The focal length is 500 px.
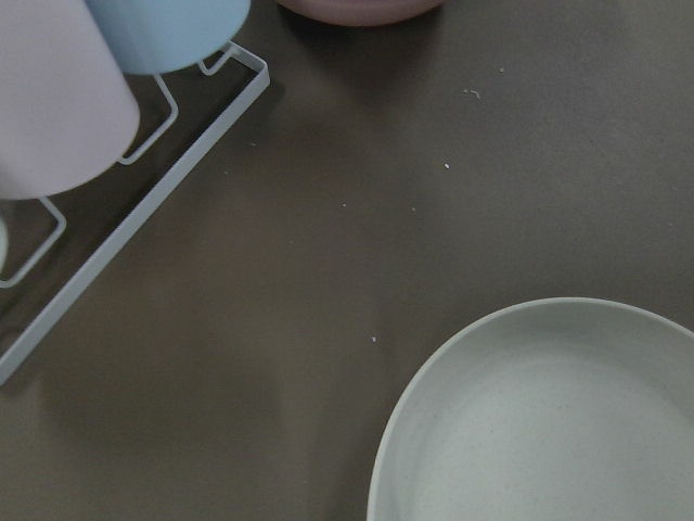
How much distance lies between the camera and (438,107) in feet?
1.006

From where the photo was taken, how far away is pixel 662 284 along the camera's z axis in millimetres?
272

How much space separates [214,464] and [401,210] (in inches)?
6.38

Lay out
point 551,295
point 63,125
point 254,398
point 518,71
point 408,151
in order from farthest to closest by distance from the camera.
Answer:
point 518,71 > point 408,151 > point 551,295 > point 254,398 > point 63,125

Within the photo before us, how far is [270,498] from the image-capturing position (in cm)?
23.3

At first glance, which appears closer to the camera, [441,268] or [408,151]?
[441,268]

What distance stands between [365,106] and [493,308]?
0.142 metres

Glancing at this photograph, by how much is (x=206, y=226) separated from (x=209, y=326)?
5.6cm

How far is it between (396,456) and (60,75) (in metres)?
0.200

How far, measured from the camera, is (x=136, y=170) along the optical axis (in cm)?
28.7

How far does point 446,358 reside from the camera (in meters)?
0.236

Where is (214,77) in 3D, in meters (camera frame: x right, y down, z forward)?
(-0.082, -0.114, 0.310)

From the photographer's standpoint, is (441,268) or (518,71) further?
(518,71)

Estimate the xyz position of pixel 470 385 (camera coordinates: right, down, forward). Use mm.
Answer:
(60, 60, 247)

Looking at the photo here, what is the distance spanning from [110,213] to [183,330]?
0.265 ft

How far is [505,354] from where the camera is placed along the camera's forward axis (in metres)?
0.252

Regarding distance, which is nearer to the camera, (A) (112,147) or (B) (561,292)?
(A) (112,147)

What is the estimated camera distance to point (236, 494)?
0.233 meters

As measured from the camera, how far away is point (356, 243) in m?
0.276

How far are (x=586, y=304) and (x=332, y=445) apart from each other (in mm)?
140

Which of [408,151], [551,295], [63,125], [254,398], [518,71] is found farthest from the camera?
[518,71]

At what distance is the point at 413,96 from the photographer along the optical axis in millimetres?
309

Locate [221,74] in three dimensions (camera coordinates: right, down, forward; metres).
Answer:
(-0.077, -0.116, 0.310)
